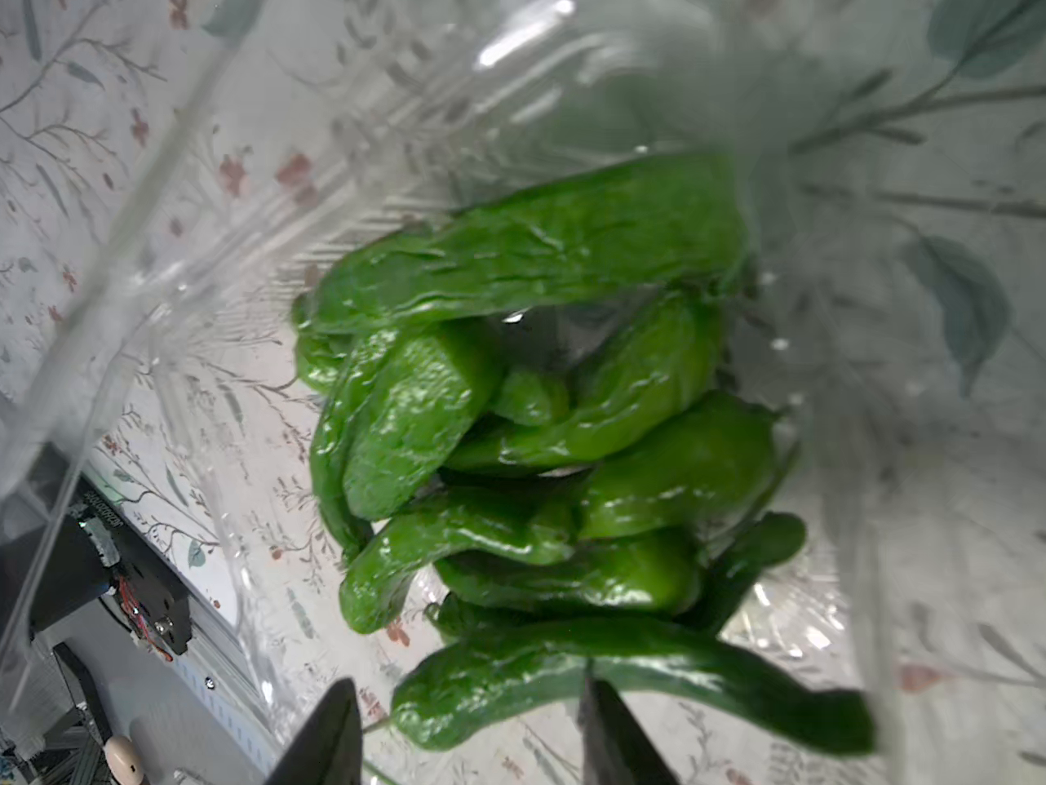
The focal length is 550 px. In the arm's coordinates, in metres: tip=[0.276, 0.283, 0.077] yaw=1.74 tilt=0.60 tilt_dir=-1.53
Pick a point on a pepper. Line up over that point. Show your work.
Pepper: pixel (503, 671)
Spot straight below the gripper: (527, 647)
Error right in the image ≈ -0.003 m
Error up in the image ≈ -0.006 m
Image right, in the arm's axes = (cos(yaw), sin(yaw)) = (cos(1.74), sin(1.74)) = (-0.168, 0.986)
Image up, in the arm's axes = (-sin(yaw), cos(yaw)) = (-0.986, -0.168)
Move = error right × image right + error up × image up = -0.003 × (-0.168, 0.986) + (-0.006) × (-0.986, -0.168) = (0.006, -0.002) m
Target = tip + move = (0.276, 0.283) + (0.006, -0.002) = (0.282, 0.281) m
Length of the move = √(0.006² + (-0.002)²) = 0.006 m
Already lined up (within 0.02 m)? 0.006 < 0.02, so yes
